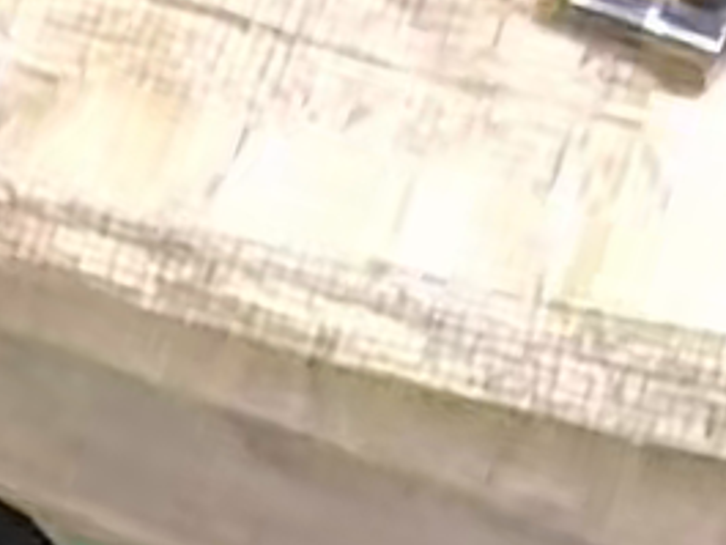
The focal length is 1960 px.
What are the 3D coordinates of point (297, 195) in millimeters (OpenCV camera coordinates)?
(-13, -15, 390)

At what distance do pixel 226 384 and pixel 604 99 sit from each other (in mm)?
98

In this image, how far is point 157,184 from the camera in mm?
390

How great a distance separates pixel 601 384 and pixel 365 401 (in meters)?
0.053

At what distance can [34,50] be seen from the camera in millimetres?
399

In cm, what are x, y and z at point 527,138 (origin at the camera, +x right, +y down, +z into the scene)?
(3.3, -2.7, 39.7)

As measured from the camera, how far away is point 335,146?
1.293ft

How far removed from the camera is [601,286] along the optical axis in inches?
15.00

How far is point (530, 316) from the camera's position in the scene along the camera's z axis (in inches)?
15.02

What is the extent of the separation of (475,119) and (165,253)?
69 mm

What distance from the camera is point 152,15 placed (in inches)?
15.80

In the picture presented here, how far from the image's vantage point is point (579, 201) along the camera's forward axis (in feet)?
1.280

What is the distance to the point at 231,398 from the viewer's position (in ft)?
1.352

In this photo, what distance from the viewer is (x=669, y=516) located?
40.0 centimetres

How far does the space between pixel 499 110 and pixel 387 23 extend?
1.20 inches

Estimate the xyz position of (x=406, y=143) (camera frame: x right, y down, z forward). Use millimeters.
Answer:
(9, -26, 395)

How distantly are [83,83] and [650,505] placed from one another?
0.144 metres
